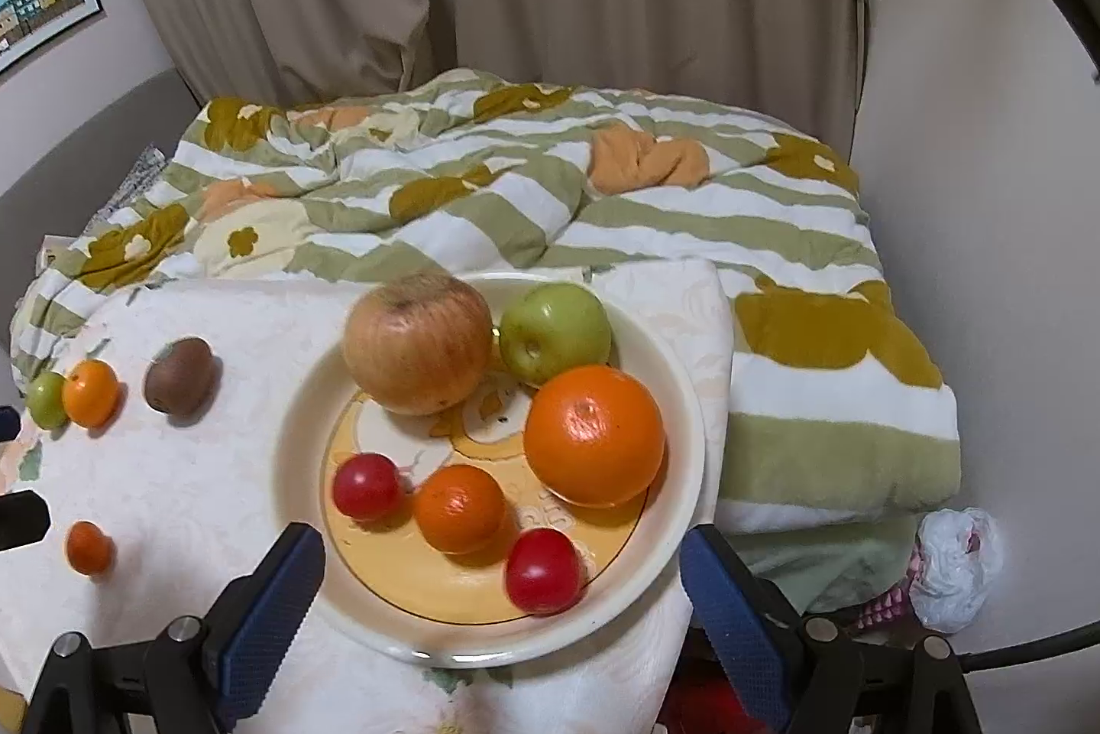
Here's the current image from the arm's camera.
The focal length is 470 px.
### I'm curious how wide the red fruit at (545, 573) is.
Approximately 3.0 centimeters.

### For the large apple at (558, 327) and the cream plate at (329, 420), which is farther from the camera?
The cream plate sits farther back.

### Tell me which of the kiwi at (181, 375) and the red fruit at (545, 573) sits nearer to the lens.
The red fruit is closer to the camera.

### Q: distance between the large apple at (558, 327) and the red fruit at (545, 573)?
It comes to 10.4 centimeters.

